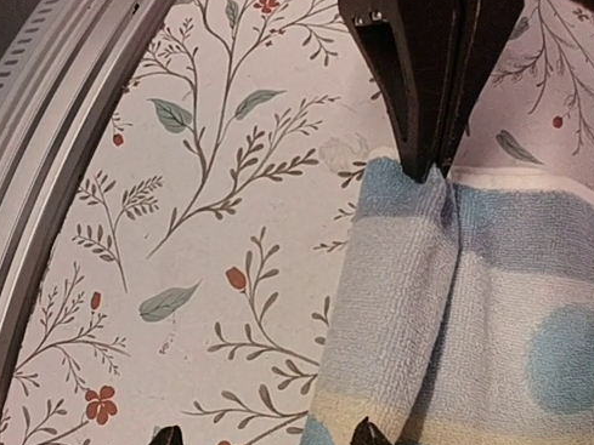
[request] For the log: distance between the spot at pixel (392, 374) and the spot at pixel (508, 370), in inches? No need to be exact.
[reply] Going straight from the spot at pixel (392, 374) to the spot at pixel (508, 370) covers 2 inches.
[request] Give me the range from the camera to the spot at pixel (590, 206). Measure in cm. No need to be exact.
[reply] The spot at pixel (590, 206) sits 14 centimeters from the camera.
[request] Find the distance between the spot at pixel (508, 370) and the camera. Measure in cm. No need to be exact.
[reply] The range from the camera to the spot at pixel (508, 370) is 13 centimeters.
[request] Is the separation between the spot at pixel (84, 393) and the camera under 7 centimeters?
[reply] Nope.
